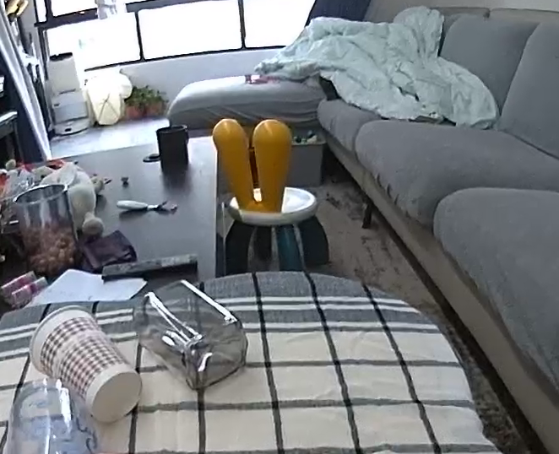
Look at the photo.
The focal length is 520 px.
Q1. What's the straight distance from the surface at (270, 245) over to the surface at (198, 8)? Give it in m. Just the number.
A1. 3.63

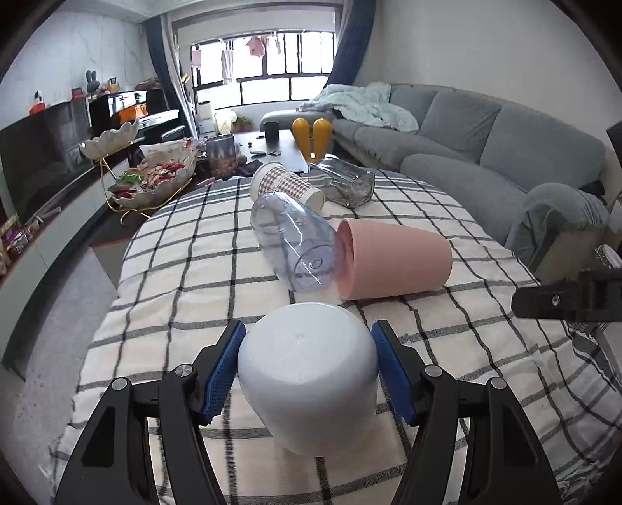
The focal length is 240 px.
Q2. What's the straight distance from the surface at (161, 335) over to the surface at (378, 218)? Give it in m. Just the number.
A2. 0.32

